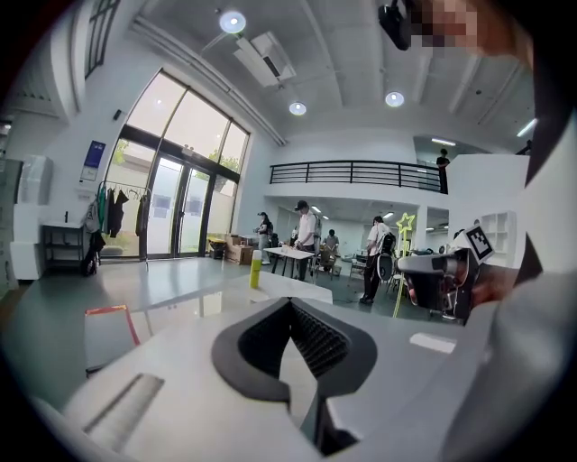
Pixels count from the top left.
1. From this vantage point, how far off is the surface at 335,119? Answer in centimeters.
Maybe 421.4 cm.
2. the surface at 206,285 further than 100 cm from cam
Yes
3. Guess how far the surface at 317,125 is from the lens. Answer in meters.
The surface at 317,125 sits about 4.512 m away.
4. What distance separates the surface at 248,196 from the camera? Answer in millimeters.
About 4481 mm from the camera.
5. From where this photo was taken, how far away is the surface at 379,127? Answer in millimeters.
Depth: 3590 mm.
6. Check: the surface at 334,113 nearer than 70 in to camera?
No
